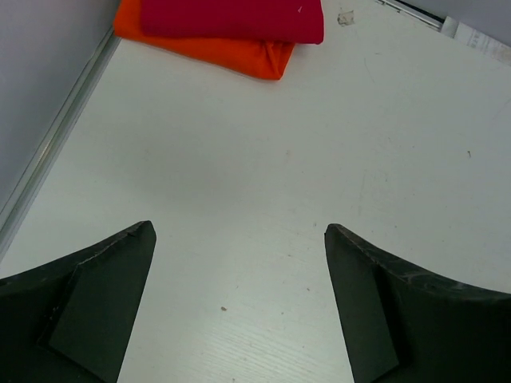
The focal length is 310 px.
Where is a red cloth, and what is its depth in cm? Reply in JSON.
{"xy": [274, 20], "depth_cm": 37.9}
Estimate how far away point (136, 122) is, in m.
0.391
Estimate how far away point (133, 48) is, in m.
0.405
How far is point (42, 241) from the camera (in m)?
0.355
